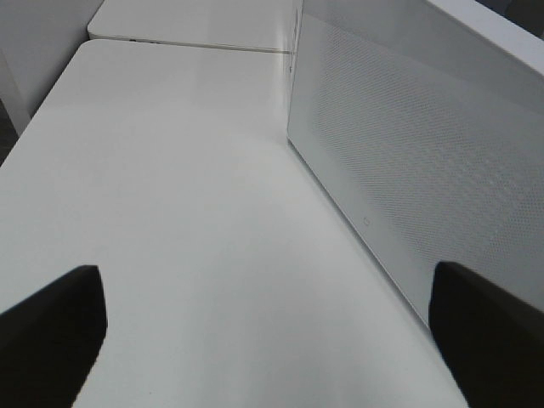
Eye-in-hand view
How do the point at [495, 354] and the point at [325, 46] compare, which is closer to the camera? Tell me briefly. The point at [495, 354].
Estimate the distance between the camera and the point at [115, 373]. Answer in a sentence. It's roughly 34.8 centimeters from the lens.
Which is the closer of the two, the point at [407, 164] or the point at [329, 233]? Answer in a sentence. The nearer one is the point at [407, 164].
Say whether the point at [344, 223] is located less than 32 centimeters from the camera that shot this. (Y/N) N.
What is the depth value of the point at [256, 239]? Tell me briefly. Looks like 44.6 centimeters.
